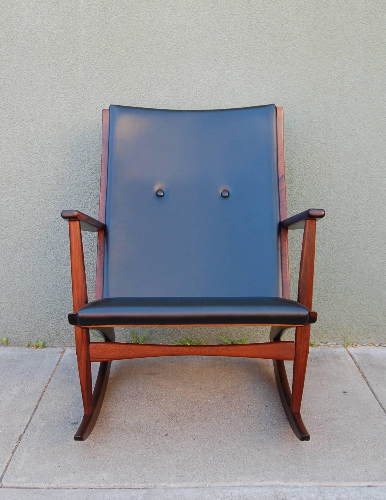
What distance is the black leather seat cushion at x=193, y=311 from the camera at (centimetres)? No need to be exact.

approximately 121 centimetres

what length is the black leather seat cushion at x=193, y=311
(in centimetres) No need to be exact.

approximately 57 centimetres

